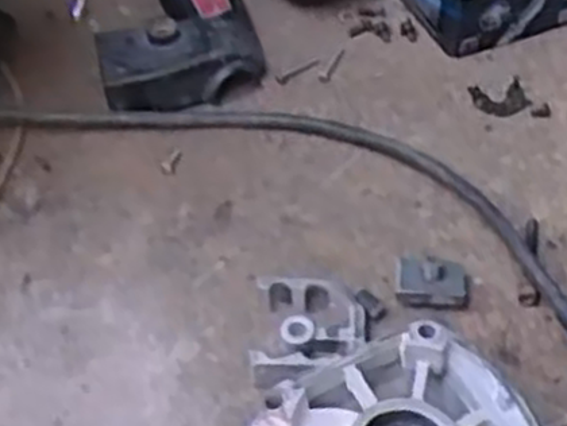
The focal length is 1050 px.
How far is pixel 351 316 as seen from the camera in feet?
1.701

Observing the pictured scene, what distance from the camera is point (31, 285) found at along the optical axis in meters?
0.549

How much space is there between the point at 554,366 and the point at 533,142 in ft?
0.511

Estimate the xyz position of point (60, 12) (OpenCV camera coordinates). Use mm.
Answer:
(-146, -132, 706)

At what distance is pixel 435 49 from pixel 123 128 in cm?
19.9

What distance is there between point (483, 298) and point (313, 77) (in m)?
0.188

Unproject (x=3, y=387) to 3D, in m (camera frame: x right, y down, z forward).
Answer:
(-0.132, 0.083, 0.510)

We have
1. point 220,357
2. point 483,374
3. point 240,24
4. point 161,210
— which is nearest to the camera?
point 483,374

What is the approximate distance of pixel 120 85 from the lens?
23.80 inches

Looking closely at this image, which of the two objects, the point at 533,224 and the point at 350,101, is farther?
the point at 350,101

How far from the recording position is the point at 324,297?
1.739ft

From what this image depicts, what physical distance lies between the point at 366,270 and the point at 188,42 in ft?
0.570

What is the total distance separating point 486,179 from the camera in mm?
586

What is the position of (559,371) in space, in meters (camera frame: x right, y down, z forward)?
(0.135, 0.078, 0.502)

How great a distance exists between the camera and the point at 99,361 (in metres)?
0.517

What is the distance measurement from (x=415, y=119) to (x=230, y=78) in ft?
0.366

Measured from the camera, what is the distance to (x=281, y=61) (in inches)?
25.83

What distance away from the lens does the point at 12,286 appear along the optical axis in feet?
1.800

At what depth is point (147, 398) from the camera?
19.95 inches

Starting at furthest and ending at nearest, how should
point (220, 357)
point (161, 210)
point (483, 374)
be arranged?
point (161, 210), point (220, 357), point (483, 374)

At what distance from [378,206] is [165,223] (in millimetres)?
116

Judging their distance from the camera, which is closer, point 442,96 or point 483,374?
point 483,374

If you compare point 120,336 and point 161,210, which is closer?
point 120,336
